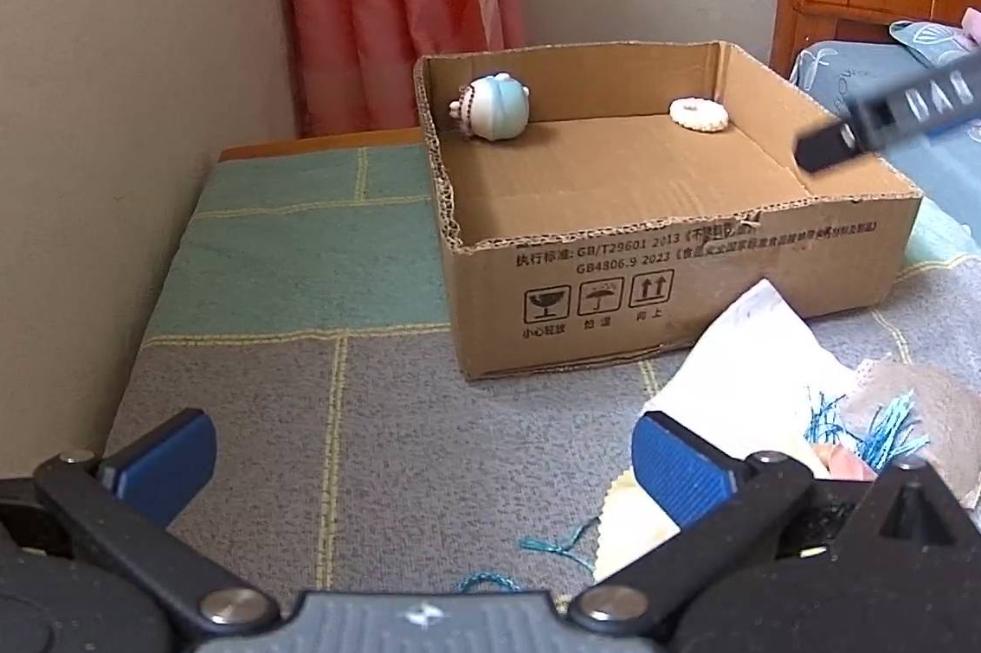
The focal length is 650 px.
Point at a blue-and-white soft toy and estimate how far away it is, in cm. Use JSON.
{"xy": [491, 110], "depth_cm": 43.1}
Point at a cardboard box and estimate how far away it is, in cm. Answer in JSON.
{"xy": [602, 234], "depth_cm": 25.1}
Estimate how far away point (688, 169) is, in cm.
40.7
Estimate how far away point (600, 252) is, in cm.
25.6
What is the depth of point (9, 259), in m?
0.236
